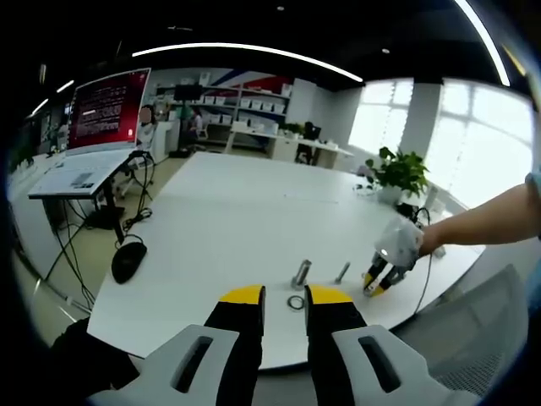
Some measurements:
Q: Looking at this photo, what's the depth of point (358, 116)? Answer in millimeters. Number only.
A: 3970
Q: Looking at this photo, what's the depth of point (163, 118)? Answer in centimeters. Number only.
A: 363.1
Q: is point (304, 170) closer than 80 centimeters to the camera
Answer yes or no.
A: No.
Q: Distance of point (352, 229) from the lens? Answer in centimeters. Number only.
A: 60.3
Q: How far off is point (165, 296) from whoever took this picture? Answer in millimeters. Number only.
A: 242
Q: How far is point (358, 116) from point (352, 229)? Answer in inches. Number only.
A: 178.0
